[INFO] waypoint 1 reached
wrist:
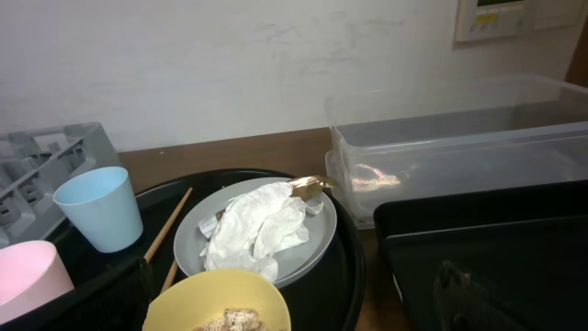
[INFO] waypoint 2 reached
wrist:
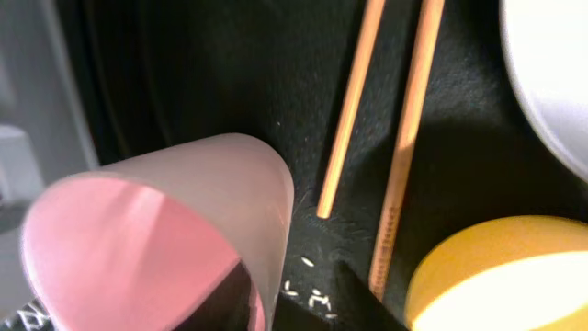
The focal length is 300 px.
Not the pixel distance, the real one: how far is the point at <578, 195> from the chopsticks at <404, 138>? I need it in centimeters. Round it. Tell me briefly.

Looks like 8 cm.

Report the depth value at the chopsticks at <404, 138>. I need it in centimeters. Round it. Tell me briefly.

Roughly 13 cm.

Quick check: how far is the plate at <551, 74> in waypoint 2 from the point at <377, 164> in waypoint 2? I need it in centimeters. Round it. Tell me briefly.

I get 7 cm.

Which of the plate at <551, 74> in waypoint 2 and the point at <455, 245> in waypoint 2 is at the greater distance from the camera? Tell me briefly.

The point at <455, 245> in waypoint 2 is farther.

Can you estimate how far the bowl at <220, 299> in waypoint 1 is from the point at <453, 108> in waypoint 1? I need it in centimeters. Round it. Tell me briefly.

approx 43 cm

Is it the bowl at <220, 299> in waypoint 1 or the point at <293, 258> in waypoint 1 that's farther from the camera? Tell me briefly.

That's the point at <293, 258> in waypoint 1.

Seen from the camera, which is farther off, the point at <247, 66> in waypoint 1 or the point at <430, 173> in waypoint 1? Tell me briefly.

Farther: the point at <247, 66> in waypoint 1

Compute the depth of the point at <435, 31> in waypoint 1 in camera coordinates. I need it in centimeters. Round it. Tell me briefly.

54 cm.

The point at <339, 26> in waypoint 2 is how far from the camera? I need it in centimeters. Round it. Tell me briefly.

Depth: 13 cm.

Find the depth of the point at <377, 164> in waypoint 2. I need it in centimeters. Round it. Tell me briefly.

Around 14 cm.

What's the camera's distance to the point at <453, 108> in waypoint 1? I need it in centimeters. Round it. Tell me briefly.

The camera is 47 cm from the point at <453, 108> in waypoint 1.

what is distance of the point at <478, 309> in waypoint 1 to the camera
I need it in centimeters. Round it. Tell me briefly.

Around 7 cm.

